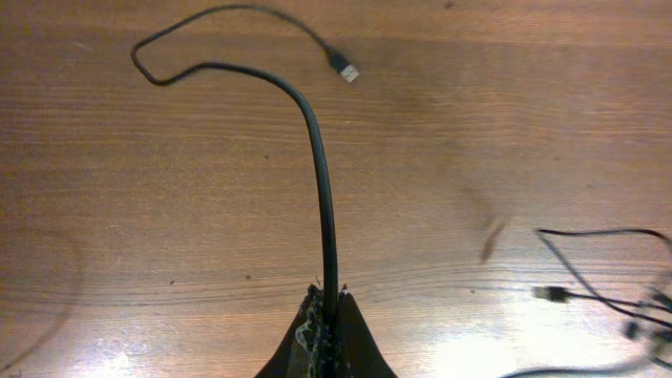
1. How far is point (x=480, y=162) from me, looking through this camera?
36.1 cm.
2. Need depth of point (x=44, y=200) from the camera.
31.9 cm.
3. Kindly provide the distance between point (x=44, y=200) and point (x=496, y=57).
46.7 cm.
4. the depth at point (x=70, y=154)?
31.7 cm.
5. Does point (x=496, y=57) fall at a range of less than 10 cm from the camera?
No.
